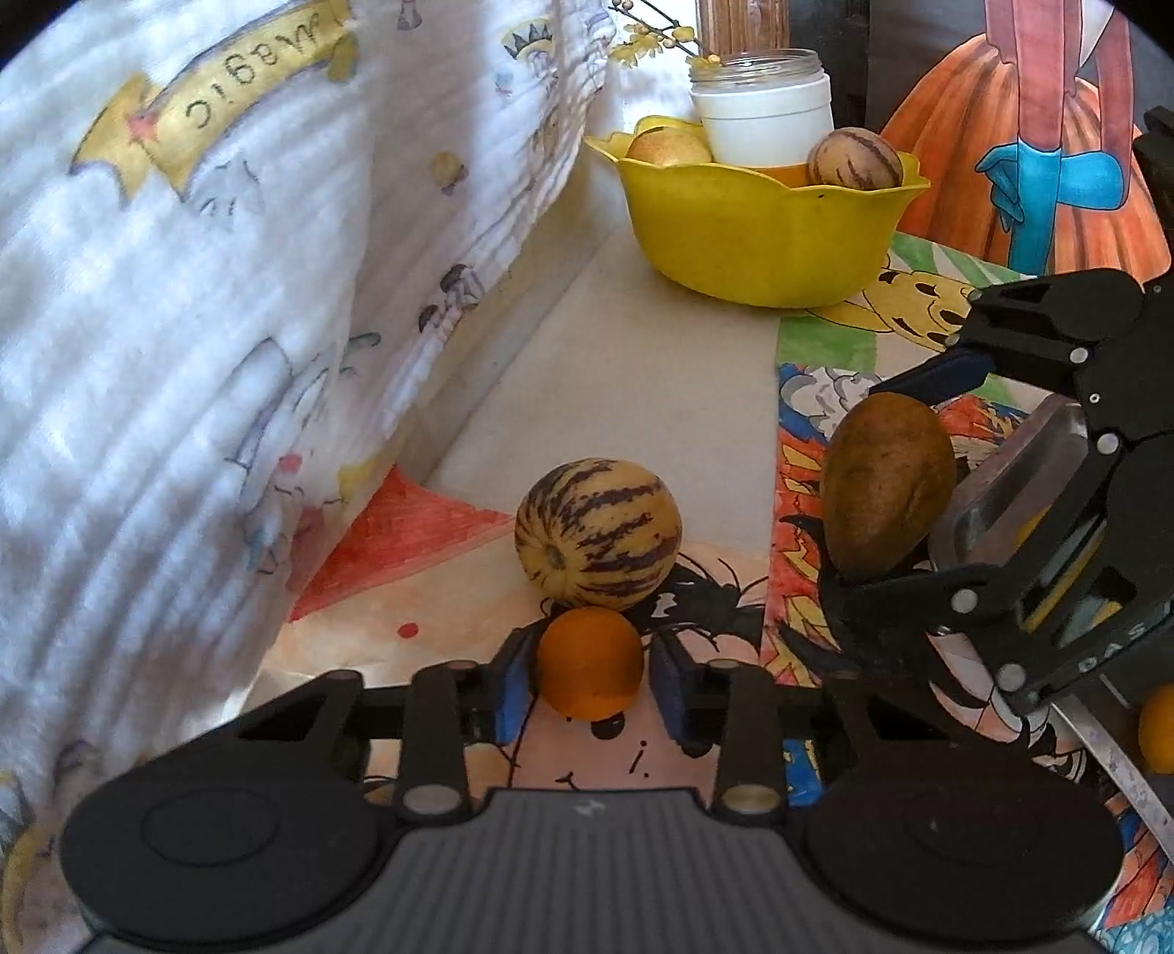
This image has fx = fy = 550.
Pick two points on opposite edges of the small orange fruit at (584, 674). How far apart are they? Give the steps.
Physical size: about 3.4 cm
Opposite edges: (565, 718), (613, 610)
Size in pixels = sqrt((613 - 565)^2 + (718 - 610)^2) = 118 px
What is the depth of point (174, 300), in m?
0.06
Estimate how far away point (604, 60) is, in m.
0.24
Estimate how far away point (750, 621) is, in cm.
17.5
